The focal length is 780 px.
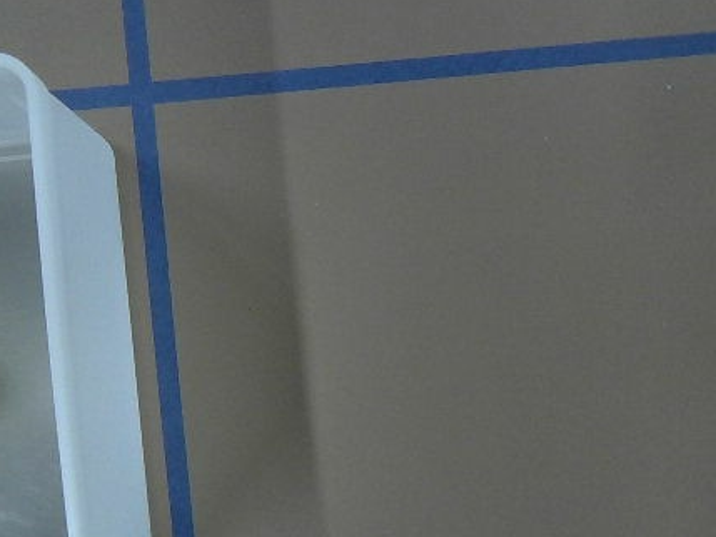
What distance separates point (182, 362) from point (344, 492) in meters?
0.097

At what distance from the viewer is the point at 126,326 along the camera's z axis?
0.352m

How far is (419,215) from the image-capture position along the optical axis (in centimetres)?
35.9

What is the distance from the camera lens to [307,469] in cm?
36.0

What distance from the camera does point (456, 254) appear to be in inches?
14.13

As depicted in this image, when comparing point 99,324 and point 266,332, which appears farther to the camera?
point 266,332

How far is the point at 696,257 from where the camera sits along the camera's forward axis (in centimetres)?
35.7

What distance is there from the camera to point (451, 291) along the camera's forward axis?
14.13 inches

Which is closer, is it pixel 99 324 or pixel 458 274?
pixel 99 324

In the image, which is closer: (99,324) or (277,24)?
(99,324)

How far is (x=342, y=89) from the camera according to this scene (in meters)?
0.360

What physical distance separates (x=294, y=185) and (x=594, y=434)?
0.181 meters

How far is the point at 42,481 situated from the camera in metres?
0.362

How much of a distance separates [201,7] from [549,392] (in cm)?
24.0

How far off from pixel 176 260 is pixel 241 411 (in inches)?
2.99

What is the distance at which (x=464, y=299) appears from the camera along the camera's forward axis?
0.359 m

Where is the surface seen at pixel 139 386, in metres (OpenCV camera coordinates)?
(-0.102, 0.055, 0.362)

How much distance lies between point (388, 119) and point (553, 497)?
19.2 centimetres

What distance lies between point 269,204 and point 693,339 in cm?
20.6

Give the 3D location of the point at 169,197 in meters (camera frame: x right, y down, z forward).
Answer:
(-0.087, -0.033, 0.361)

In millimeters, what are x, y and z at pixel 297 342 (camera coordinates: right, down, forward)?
(-28, 35, 360)
